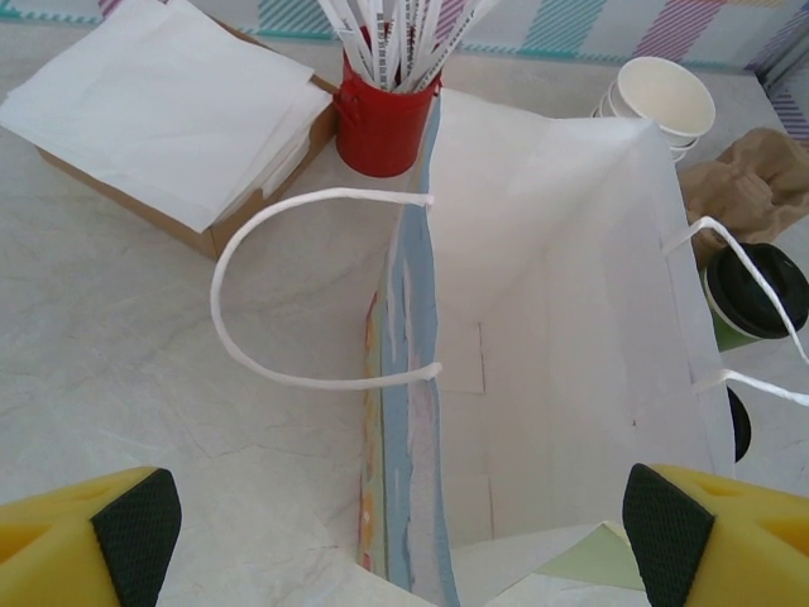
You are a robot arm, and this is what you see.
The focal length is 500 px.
Operator: In image coordinates, is the end effector's position left of the black lid @ [740, 297]?
Robot: yes
Operator: Is the end effector's horizontal position to the left of the bag @ [546, 277]?
Robot: yes
Operator: Moving the gripper 59 cm ahead, are its fingertips carried past the bag @ [546, 277]?
Robot: yes
